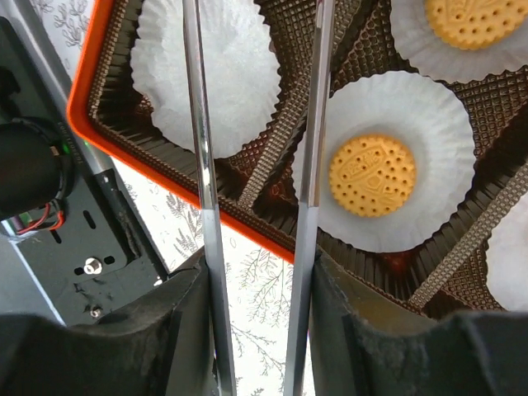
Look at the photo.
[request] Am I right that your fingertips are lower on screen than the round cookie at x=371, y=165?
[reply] Yes.
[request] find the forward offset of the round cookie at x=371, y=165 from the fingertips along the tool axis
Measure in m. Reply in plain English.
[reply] 0.061 m more.
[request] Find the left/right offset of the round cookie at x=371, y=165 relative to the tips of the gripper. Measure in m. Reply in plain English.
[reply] Estimate: 0.060 m right.
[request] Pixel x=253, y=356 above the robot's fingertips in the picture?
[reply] No.
